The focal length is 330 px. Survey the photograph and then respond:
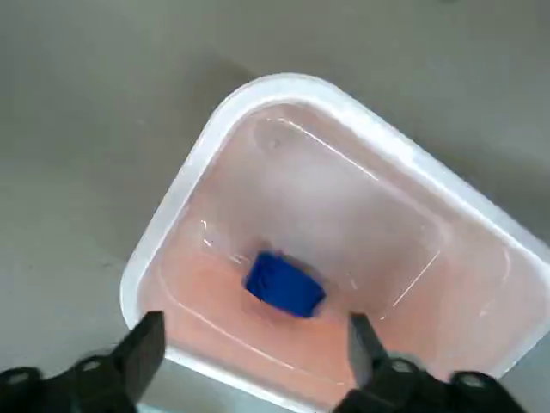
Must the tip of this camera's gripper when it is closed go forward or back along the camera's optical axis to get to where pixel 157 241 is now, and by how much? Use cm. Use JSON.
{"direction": "forward", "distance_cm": 7.2}

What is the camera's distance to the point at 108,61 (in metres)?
0.314

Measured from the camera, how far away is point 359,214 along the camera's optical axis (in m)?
0.387

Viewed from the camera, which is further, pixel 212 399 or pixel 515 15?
pixel 212 399

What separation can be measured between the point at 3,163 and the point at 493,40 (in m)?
0.514

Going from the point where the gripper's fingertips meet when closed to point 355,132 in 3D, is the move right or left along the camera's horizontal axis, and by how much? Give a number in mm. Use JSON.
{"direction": "right", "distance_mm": 59}

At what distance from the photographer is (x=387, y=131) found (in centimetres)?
21.7

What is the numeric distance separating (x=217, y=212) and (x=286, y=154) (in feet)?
0.323

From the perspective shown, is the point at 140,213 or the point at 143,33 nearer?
the point at 143,33

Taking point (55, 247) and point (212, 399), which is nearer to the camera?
point (55, 247)

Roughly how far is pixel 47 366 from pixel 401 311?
1.519 feet

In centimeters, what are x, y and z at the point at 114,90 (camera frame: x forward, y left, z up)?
(32.3, 15.8, 11.8)

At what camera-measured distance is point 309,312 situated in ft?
1.354

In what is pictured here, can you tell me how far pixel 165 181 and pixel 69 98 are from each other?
0.119 metres

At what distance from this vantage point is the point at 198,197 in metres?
0.359

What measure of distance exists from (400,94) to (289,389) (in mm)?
317

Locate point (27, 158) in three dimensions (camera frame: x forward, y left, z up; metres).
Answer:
(0.338, 0.255, 0.054)

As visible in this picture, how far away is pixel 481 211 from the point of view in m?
0.247

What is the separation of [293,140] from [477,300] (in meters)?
0.262

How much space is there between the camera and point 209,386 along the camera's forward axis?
0.458m

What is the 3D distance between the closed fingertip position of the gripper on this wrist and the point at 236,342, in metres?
0.191

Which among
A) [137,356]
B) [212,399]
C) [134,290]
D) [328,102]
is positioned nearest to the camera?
[137,356]

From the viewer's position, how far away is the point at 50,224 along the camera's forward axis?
0.363 meters

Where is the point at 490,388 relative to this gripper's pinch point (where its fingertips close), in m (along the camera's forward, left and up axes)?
(-0.068, -0.065, 0.003)

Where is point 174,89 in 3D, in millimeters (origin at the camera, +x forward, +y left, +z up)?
(327, 100, 120)

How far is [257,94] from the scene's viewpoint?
0.199m

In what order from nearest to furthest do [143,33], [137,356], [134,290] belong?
1. [137,356]
2. [134,290]
3. [143,33]
